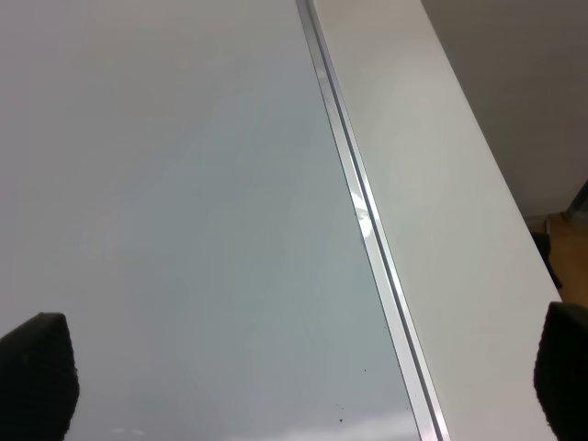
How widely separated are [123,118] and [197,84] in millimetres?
81

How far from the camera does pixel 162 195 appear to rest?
1.533 ft

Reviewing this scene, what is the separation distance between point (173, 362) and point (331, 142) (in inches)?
9.63

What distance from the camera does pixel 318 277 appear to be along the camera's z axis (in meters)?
0.427

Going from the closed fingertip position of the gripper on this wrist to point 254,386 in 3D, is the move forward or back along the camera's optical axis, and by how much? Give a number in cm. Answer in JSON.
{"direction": "forward", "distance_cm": 25.3}

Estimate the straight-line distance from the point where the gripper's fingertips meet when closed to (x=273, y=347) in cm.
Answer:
27.7

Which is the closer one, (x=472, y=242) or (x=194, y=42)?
(x=472, y=242)

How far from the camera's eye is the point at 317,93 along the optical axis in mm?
558

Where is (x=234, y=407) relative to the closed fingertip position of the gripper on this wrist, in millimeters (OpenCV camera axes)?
(-42, 91, 244)

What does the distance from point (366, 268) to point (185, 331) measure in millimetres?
144

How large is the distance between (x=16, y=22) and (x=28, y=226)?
284 millimetres

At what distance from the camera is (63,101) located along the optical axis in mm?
530

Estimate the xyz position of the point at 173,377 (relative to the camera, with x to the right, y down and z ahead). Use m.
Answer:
(-0.082, 0.104, 0.375)

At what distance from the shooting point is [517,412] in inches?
14.46

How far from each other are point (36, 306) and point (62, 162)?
13.9 centimetres

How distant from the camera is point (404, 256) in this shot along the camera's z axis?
17.29 inches

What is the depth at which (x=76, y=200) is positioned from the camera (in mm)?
459

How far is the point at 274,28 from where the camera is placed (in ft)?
2.040

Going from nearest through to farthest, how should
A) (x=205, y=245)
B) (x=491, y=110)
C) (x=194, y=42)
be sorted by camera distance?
(x=205, y=245), (x=194, y=42), (x=491, y=110)

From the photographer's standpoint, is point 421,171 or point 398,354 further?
point 421,171

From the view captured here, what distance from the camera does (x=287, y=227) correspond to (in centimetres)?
45.4

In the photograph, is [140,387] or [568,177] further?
[568,177]

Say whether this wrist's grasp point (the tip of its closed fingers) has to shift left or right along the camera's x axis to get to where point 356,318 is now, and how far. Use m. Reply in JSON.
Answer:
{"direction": "right", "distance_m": 0.041}

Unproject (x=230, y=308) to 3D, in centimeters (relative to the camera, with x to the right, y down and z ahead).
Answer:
(-4.8, 6.3, 40.7)

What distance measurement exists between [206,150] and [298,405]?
9.53 inches

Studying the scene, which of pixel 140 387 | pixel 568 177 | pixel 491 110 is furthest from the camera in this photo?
pixel 568 177

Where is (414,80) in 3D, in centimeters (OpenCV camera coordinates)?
(12.2, -14.5, 57.8)
